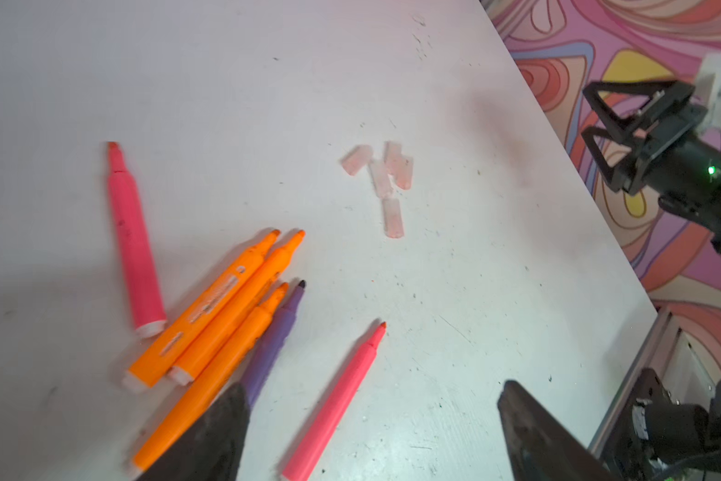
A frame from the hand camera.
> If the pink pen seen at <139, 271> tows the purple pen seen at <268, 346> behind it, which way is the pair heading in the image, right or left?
left
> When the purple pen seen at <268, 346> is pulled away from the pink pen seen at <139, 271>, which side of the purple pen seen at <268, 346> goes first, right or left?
right
